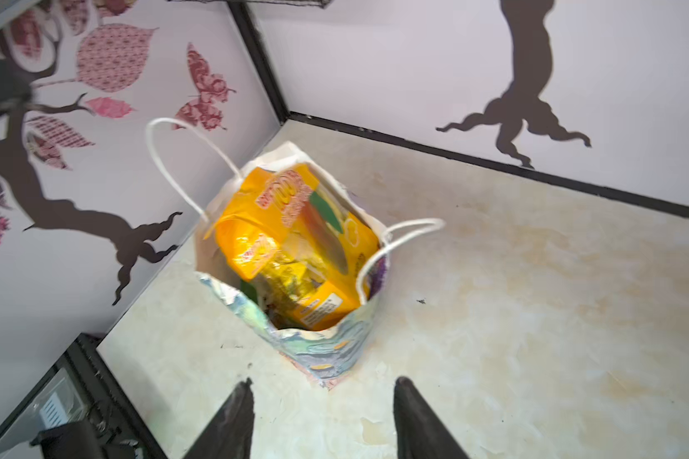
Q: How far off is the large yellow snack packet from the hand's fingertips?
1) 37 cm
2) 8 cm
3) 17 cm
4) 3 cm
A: 3
